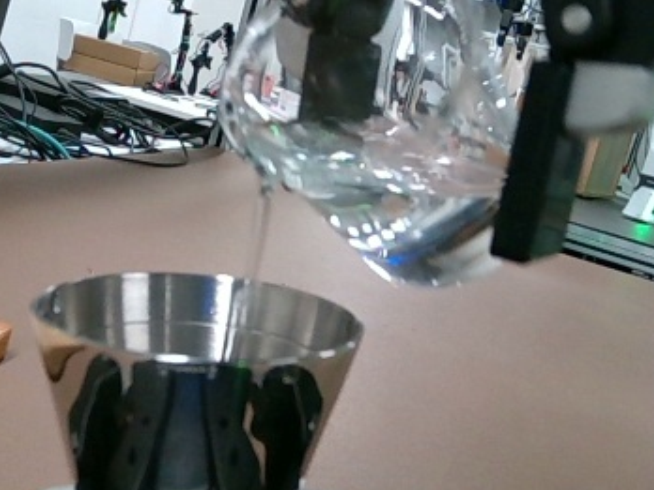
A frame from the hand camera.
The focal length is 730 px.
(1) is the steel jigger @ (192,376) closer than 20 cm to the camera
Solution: Yes
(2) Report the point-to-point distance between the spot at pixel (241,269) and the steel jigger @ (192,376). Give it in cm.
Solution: Approximately 57.1 cm
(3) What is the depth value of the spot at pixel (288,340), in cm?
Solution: Approximately 12.0 cm
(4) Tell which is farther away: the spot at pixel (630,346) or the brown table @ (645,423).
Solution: The spot at pixel (630,346)
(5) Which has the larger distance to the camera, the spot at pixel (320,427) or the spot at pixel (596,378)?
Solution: The spot at pixel (596,378)
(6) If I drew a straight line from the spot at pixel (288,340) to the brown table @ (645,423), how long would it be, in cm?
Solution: Approximately 52.4 cm
